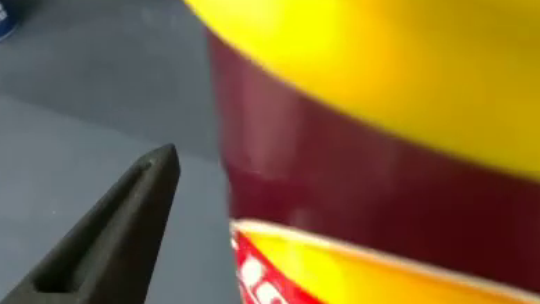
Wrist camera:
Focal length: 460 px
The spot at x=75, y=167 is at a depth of 11.0 inches.
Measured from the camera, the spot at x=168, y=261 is 9.3 inches away.
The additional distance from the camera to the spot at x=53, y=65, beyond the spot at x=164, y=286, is 4.6 inches.
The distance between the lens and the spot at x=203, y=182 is 10.8 inches.
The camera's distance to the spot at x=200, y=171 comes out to 11.0 inches.
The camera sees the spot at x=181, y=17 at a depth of 15.4 inches.
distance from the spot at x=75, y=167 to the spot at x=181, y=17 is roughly 6.7 inches
